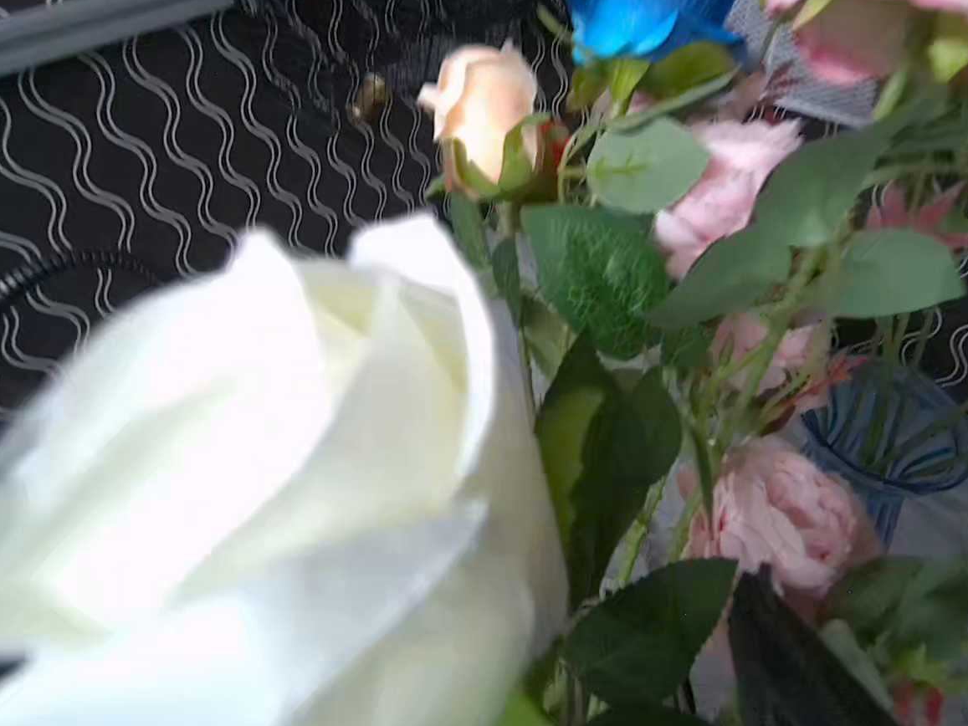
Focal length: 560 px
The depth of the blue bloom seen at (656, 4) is 16.4 centimetres.
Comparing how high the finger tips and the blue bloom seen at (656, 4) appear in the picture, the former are lower.
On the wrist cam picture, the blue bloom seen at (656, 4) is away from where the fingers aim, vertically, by 8.6 centimetres up.
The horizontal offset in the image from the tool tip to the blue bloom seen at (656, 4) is 3.3 centimetres right.
